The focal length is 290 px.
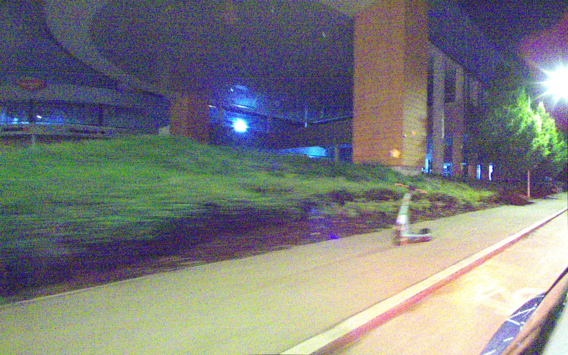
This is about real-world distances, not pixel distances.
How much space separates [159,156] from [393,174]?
1051 centimetres

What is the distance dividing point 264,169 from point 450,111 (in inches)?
966

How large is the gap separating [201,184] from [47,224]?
2.60 meters

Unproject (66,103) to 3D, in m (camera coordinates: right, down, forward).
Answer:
(-33.81, -10.65, 46.41)

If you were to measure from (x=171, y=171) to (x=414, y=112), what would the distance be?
14885mm

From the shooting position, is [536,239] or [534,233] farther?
[534,233]

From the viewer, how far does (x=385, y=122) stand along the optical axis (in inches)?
658

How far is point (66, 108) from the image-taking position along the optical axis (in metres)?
46.5

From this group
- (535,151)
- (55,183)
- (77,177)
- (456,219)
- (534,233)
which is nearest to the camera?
(55,183)

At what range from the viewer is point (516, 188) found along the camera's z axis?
21.9 m

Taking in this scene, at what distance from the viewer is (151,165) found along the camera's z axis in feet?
20.4

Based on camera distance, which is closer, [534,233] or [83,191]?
[83,191]

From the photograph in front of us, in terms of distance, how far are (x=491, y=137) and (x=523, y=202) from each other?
6243mm

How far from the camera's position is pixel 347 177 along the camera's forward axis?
12.4 metres

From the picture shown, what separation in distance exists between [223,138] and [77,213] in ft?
130

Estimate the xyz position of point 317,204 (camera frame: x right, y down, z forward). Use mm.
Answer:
(1015, 794, 7887)

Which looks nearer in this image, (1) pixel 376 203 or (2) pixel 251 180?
(2) pixel 251 180

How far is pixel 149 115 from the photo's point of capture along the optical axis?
4568cm

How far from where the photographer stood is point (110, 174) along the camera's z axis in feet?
15.4

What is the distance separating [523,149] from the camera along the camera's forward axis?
64.3 ft

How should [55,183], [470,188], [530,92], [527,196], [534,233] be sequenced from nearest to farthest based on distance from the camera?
1. [55,183]
2. [534,233]
3. [470,188]
4. [527,196]
5. [530,92]

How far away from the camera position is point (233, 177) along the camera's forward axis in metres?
7.01

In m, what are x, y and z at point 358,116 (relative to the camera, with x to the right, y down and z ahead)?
(4.84, -3.42, 18.10)
